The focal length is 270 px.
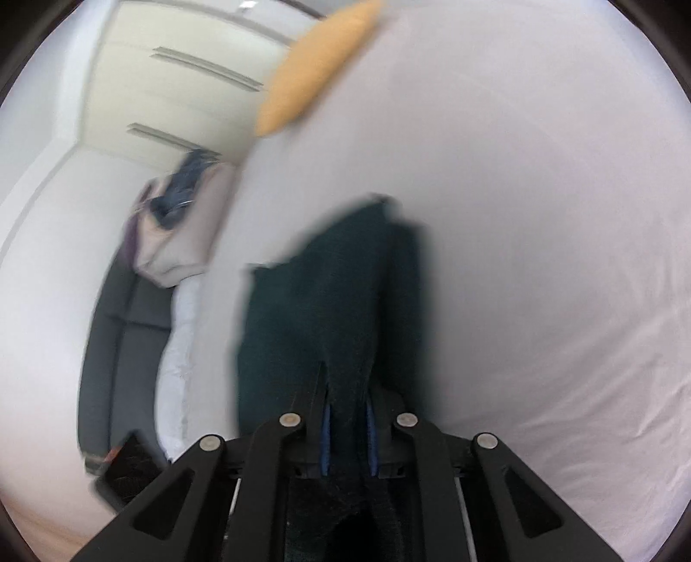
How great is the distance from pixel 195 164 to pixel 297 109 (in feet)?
3.563

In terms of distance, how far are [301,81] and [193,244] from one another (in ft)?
3.305

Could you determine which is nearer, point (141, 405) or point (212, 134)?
point (141, 405)

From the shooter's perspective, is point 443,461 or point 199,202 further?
point 199,202

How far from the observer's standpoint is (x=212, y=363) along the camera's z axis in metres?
0.658

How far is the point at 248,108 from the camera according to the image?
172.9 centimetres

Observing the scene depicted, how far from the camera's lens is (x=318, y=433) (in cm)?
7.6

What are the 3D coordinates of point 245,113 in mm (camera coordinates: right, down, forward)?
(-887, -1625, 1759)

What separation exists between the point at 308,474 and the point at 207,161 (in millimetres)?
1666

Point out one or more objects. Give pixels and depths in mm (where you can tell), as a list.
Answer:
- bed (540,260)
- cloth (328,295)
- grey sofa (125,333): 1240 mm

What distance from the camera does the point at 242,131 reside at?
1898 mm

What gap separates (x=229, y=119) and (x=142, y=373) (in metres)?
2.116

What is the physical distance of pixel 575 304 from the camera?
7.6cm

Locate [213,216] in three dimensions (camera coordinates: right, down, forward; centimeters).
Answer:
(-71.0, -44.4, 122.7)

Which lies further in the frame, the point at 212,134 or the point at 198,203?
the point at 212,134

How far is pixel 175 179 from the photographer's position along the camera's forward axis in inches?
42.88

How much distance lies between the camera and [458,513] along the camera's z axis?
0.137 feet

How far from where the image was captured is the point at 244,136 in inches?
76.71
